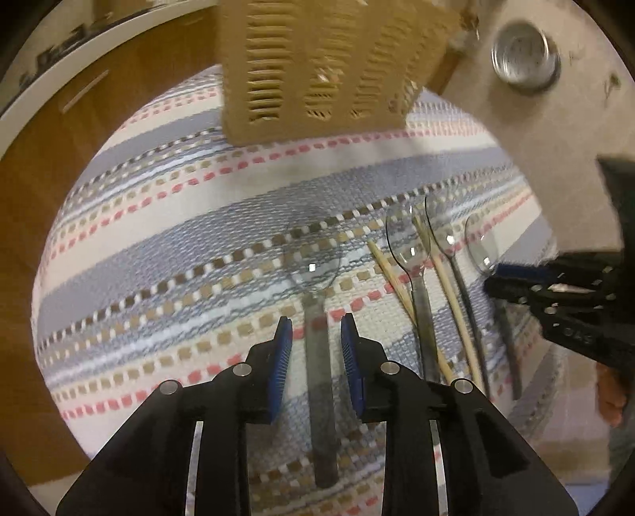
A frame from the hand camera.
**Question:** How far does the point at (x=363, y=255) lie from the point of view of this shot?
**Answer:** The camera is separated from the point at (x=363, y=255) by 0.160m.

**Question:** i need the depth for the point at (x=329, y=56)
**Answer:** In camera coordinates, the point at (x=329, y=56) has a depth of 0.123m.

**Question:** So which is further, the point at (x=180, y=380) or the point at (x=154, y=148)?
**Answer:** Comparing how far the point at (x=180, y=380) and the point at (x=154, y=148) are from the camera, the farther is the point at (x=154, y=148).

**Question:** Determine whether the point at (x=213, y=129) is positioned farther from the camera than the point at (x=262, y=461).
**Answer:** yes

